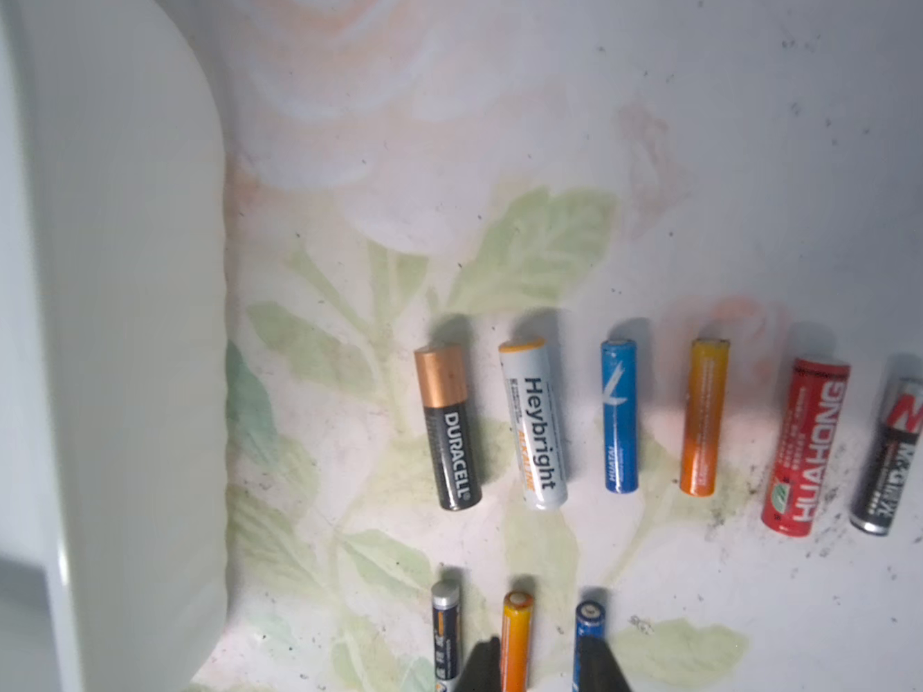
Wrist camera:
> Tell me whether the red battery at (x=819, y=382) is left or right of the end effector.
right
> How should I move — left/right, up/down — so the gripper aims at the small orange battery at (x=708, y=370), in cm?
right: 5.0 / up: 3.4
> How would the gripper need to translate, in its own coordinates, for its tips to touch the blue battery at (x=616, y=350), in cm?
right: 2.5 / up: 3.8 / forward: 5.9
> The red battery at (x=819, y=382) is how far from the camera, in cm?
12.4
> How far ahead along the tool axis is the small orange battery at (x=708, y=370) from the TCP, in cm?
5.6
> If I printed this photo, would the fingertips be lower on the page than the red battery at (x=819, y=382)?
yes
